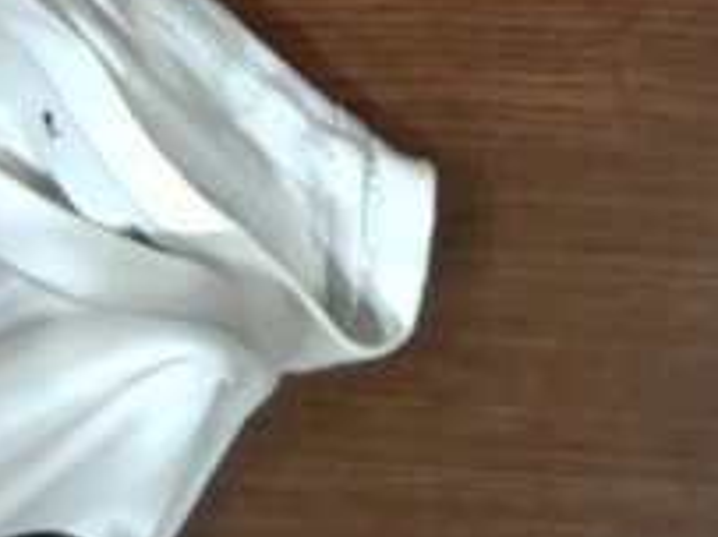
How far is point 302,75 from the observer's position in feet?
0.749

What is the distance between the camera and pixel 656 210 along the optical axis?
0.762 ft

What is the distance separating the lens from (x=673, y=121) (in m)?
0.231

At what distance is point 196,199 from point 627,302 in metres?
0.089

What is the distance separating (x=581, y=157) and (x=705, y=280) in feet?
0.117

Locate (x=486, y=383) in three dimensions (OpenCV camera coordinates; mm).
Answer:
(26, 23, 235)

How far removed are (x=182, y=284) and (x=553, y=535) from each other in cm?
9.1

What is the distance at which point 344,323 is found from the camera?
229 millimetres

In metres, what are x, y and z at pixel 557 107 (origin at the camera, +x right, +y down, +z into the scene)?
(0.040, -0.033, 0.230)

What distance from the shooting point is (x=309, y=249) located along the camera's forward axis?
0.755 ft

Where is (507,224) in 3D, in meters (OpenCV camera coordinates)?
(0.030, -0.009, 0.232)

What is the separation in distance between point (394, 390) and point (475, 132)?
55 mm

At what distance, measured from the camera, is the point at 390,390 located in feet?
0.769

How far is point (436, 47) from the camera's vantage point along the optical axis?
0.228m

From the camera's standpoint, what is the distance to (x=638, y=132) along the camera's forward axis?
0.231 metres

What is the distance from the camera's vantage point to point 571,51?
0.752 ft
